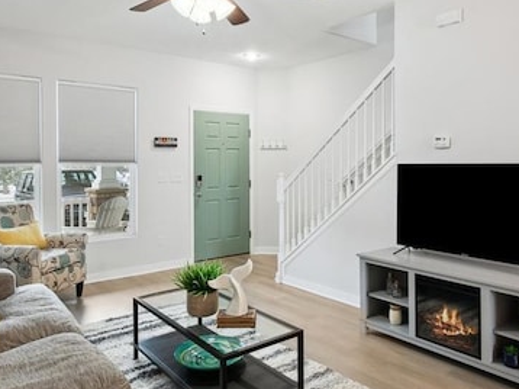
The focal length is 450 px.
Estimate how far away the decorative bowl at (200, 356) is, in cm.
255.8
